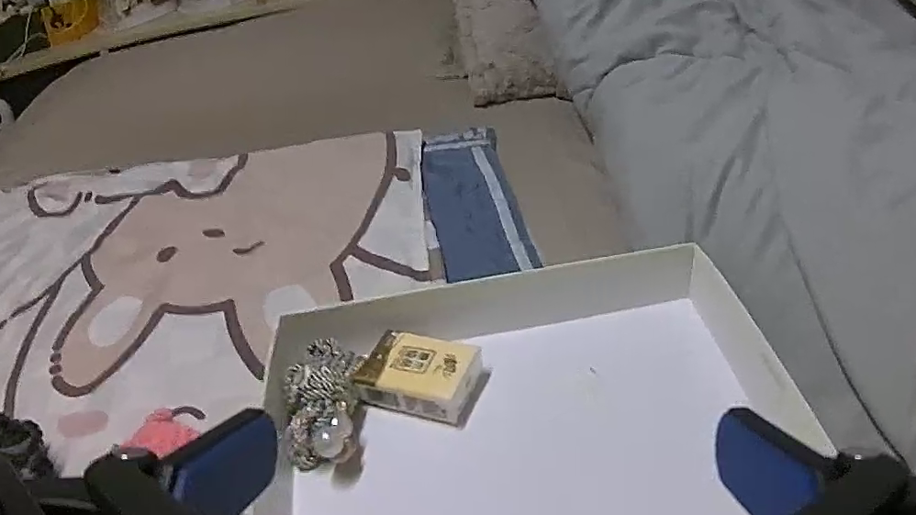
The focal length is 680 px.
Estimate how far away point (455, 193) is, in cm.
64.8
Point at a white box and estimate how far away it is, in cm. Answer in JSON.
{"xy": [578, 488], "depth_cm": 38.8}
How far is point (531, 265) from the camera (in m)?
0.575
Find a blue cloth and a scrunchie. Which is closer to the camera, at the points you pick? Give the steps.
Blue cloth: pixel (473, 206), depth ≈ 63.1 cm
Scrunchie: pixel (318, 402), depth ≈ 41.7 cm
Depths: 41.7 < 63.1
Answer: scrunchie
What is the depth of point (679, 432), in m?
0.414
